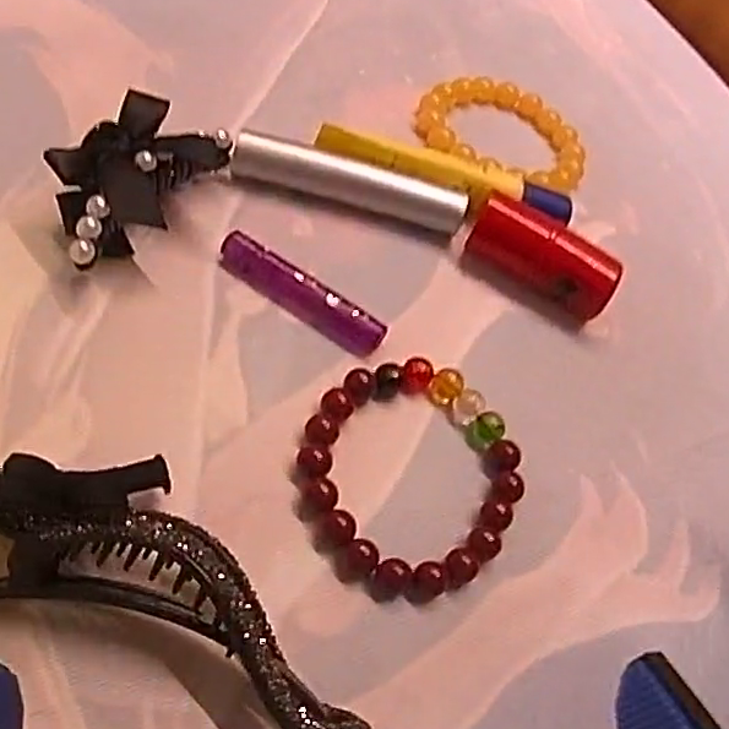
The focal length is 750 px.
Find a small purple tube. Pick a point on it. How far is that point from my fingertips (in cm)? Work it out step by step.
Where the fingertips would meet: pixel (314, 653), depth ~ 13.1 cm
Small purple tube: pixel (293, 288), depth ~ 23.2 cm
Forward = object depth - fingertip depth = 23.2 - 13.1 = 10.1 cm
Right of the fingertips ~ -0.7 cm
Down from the fingertips ~ -8.8 cm
Distance = sqrt(forward**2 + right**2 + down**2) = sqrt(10.1**2 + (-0.7)**2 + (-8.8)**2) = 13.4 cm
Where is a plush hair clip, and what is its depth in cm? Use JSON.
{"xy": [123, 173], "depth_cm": 21.6}
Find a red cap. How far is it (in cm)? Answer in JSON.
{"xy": [523, 244], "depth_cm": 24.5}
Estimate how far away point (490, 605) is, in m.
0.204
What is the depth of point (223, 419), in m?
0.215
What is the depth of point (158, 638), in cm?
18.3
